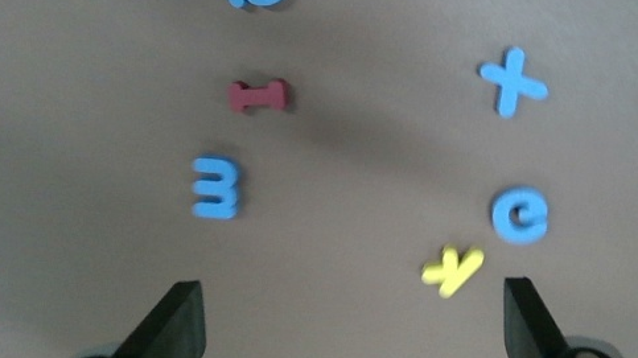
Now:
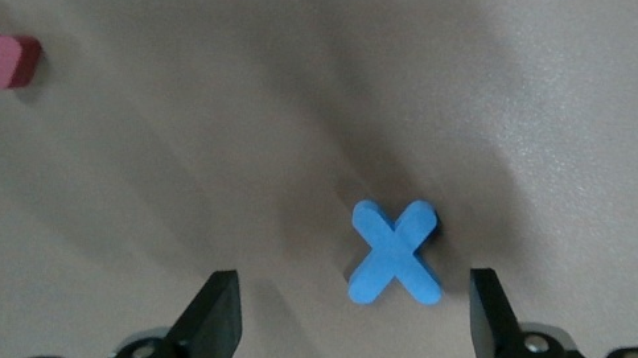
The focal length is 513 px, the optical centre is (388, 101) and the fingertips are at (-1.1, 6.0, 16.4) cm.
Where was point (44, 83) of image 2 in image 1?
[295, 99]
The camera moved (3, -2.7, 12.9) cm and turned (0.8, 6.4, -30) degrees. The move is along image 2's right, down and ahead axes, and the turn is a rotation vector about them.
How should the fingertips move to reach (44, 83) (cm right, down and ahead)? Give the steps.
In image 1: (295, 99)
Lens distortion: small
With the camera's turn undone = (295, 99) rotated by (-0.8, -6.4, 30) degrees = (249, 44)
Parallax in x = 249 − 44 = 205 px
Pixels from centre = 249 − 388 = -139 px
Depth = (focal length × move right − pixels from centre × move ahead) / parallax = (513 × 3 − (-139) × 12.9) / 205 = (1539 − (-1793.1)) / 205 = 3332.1 / 205 = 16.3 cm
Right of the camera = (x − centre x) × depth / focal length = (44 − 388) × 16.3 / 513 = -10.9 cm
Down from the camera = (y − centre y) × depth / focal length = (83 − 101) × 16.3 / 513 = -0.6 cm
Offset = (right, down, depth) − fingertips = (-10.9, -0.6, 16.3) − (-1.1, 6.0, 16.4) = (-9.8, -6.6, -0.1) cm
Between the fingers? no
